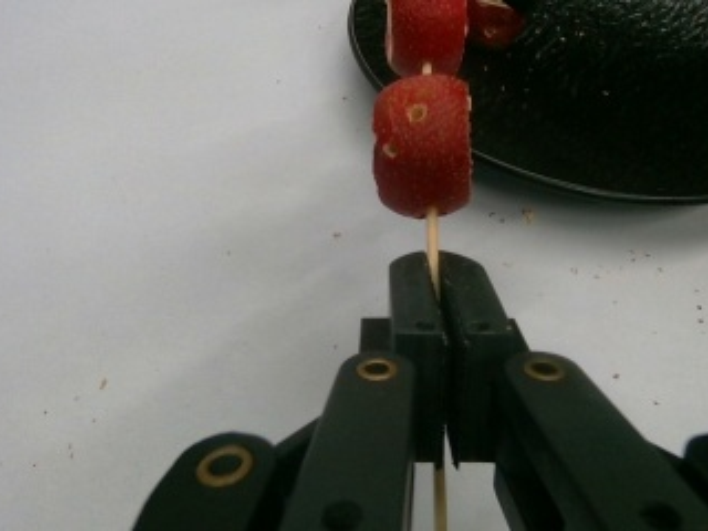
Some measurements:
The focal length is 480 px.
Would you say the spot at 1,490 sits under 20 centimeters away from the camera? Yes
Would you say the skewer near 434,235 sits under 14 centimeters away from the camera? Yes
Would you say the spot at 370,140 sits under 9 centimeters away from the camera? No
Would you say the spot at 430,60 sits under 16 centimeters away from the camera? Yes
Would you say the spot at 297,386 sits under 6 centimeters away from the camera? No
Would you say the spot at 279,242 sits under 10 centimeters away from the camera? No
